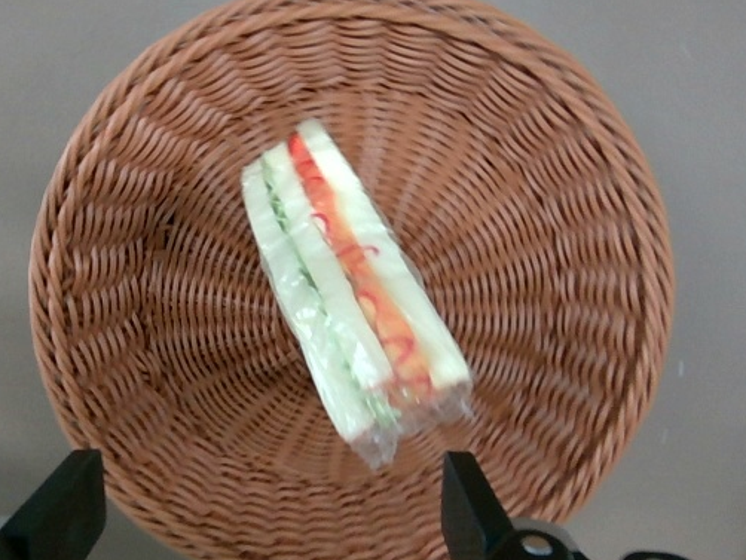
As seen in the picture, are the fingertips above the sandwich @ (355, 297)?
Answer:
Nope.
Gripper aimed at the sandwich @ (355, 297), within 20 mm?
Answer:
nope
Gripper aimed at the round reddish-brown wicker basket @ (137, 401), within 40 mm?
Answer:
nope
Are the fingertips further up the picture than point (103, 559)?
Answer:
Yep.
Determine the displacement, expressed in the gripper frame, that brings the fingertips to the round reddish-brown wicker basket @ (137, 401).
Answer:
The gripper should go 0.083 m left, 0.036 m down and 0.133 m forward.
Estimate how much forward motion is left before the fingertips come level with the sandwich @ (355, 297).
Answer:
Around 0.053 m forward.
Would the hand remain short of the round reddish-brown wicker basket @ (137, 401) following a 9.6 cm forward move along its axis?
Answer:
yep
